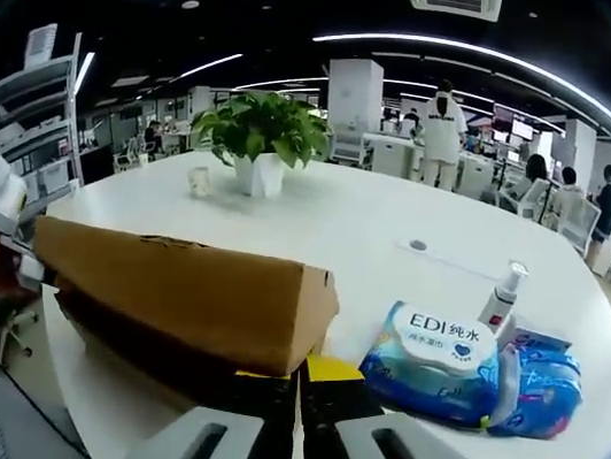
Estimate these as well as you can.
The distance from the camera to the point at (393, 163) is 2932 millimeters.
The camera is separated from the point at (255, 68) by 5104 millimeters.
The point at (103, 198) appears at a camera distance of 730 millimeters.
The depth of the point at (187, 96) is 5378 millimeters.
